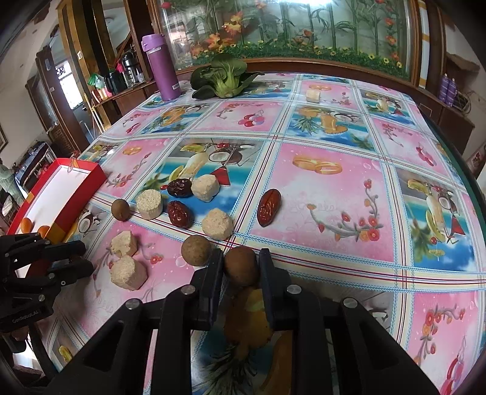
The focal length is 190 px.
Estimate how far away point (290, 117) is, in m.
0.26
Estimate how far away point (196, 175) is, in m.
0.20
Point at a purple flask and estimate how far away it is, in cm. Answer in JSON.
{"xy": [162, 67], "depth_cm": 37.2}
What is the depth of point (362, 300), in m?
0.09
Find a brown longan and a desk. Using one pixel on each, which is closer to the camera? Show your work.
Brown longan: at (241, 266), depth ≈ 10.8 cm
Desk: at (333, 194), depth ≈ 15.3 cm
Comparison: 10.8 < 15.3
Closer to the camera: brown longan
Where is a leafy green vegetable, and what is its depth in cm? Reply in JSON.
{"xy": [224, 77], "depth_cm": 31.6}
